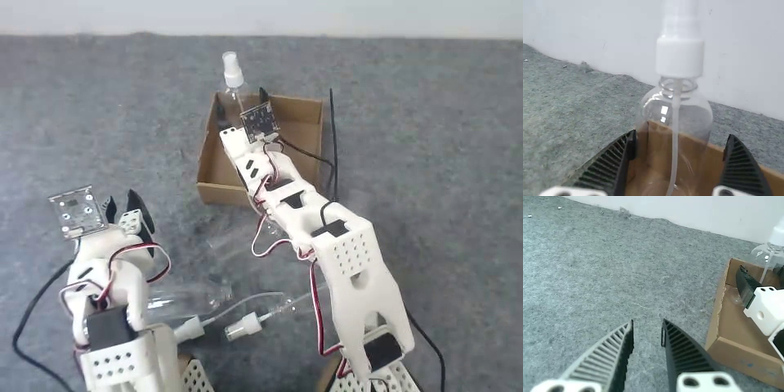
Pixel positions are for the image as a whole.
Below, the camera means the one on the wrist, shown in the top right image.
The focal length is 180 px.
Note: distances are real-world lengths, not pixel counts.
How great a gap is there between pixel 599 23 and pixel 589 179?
315mm

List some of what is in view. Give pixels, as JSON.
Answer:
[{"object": "bottle", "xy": [663, 118]}]

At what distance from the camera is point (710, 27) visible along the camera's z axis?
248 millimetres

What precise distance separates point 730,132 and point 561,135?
7.71 inches

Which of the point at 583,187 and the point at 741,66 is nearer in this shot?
the point at 583,187

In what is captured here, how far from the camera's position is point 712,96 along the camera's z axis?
11.20 inches

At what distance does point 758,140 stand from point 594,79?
0.908ft

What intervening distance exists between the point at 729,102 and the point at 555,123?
0.24 metres

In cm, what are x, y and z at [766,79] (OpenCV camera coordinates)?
(14.2, -2.5, 24.1)

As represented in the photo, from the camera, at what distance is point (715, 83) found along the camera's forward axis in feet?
0.90

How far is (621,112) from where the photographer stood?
24.8cm

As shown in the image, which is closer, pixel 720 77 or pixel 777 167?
pixel 777 167

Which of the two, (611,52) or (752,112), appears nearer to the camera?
(752,112)

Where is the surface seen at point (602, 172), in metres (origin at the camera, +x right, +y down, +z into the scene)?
(-0.025, 0.034, 0.085)

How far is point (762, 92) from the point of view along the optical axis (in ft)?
0.82

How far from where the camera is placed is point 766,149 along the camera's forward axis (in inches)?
7.84

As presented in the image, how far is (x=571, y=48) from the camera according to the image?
39.3 cm

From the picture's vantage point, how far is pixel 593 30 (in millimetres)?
346
